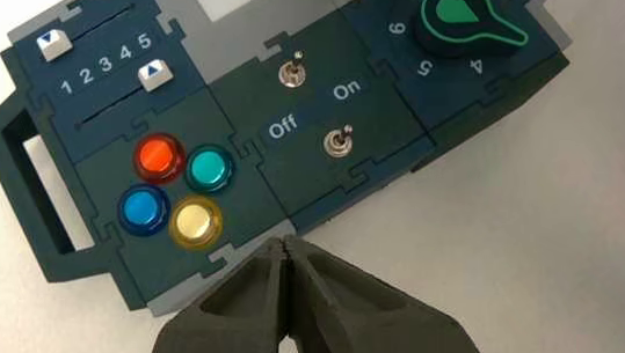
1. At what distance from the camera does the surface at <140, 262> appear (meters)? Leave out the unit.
0.293
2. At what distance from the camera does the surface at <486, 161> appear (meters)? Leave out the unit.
0.405
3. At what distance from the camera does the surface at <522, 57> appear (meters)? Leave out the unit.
0.326
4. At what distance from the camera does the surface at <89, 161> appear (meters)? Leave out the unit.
0.303
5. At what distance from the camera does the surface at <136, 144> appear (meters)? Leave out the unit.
0.307
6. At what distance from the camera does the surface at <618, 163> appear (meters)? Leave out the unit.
0.410
